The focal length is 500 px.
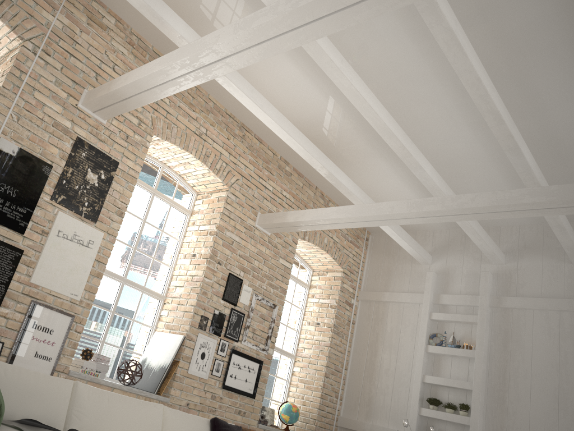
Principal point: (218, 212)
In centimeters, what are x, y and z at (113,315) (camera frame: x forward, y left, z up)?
(636, 133, -131)

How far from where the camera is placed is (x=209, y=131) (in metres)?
6.89

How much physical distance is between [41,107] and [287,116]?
10.9ft

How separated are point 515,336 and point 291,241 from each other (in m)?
3.54

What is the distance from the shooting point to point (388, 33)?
5108 millimetres

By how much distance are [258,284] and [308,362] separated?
225 centimetres

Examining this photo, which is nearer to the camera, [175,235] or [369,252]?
[175,235]

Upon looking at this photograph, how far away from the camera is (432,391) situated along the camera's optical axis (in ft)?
25.5

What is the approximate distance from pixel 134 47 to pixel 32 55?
136 centimetres

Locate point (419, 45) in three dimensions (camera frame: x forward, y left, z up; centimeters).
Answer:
(515, -207, 173)

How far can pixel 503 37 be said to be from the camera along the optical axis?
479 cm

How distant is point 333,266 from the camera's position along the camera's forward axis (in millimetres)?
9078

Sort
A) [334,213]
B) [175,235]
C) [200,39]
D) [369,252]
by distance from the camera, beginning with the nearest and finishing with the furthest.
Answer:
[200,39] → [334,213] → [175,235] → [369,252]

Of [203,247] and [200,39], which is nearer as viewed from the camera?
[200,39]

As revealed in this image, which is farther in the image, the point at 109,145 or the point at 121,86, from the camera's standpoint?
the point at 109,145

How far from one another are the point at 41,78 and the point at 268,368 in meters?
5.00

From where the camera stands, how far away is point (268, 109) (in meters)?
5.82

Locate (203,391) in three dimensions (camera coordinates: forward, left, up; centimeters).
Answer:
(644, 19, -230)

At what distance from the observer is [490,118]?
15.9ft

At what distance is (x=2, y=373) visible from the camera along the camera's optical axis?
344 centimetres

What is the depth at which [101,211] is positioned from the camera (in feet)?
18.3

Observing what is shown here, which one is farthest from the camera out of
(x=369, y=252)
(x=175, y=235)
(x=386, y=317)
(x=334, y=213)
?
(x=369, y=252)

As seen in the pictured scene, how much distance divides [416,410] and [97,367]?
4996 millimetres
